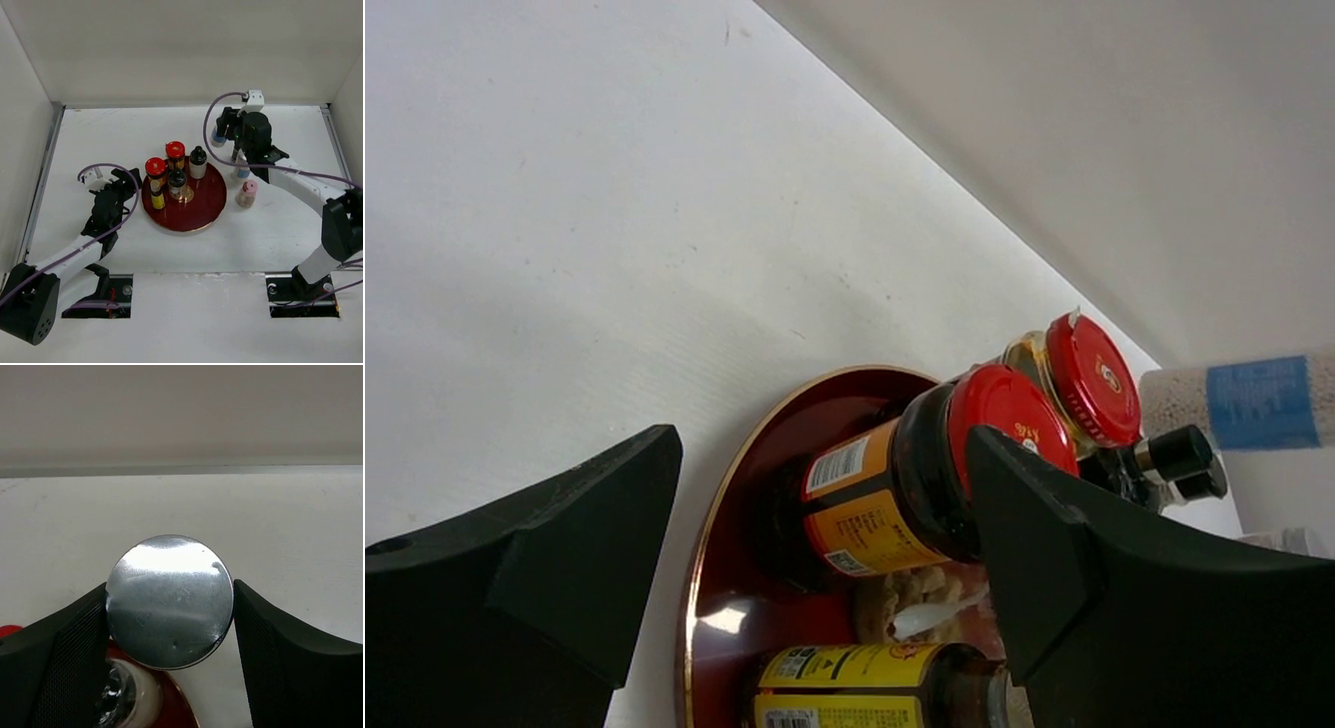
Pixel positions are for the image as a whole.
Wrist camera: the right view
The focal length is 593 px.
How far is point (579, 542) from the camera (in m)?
0.094
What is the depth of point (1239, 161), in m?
0.550
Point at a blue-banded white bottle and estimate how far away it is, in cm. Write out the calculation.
Pixel: (1252, 402)
Endpoints: (1236, 363), (1245, 451)
Size in the image = √((1245 - 1236)² + (451 - 363)²) = 88 px
Real size ≈ 5.3 cm
Depth = focal length × real size / size in the image = 593 × 5.3 / 88 = 35.7 cm
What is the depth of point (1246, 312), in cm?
70.7
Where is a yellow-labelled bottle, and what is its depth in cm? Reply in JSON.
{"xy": [850, 683], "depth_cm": 20.2}
